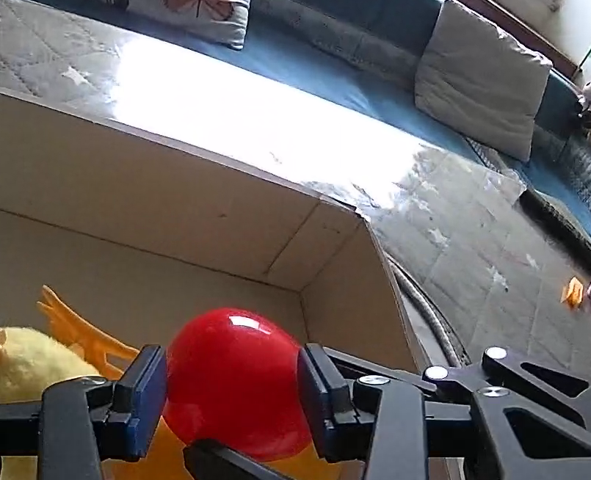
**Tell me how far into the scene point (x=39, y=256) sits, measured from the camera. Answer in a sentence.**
Measured from the camera, point (x=39, y=256) is 24.3 cm away.

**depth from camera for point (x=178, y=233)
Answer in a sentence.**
Looking through the camera, point (x=178, y=233) is about 27.9 cm away.

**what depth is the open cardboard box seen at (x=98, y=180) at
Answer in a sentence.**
The camera sees the open cardboard box seen at (x=98, y=180) at a depth of 24.9 cm.

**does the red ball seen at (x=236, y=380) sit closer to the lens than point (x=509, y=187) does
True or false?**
true

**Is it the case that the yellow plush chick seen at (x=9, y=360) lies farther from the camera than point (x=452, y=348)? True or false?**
false

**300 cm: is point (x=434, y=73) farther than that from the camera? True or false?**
false

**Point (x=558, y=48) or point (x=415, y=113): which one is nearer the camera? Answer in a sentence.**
Looking at point (x=558, y=48) and point (x=415, y=113), the camera sits closer to point (x=415, y=113).

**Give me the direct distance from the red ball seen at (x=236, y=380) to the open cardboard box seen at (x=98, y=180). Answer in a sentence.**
The distance from the red ball seen at (x=236, y=380) to the open cardboard box seen at (x=98, y=180) is 14.8 cm.

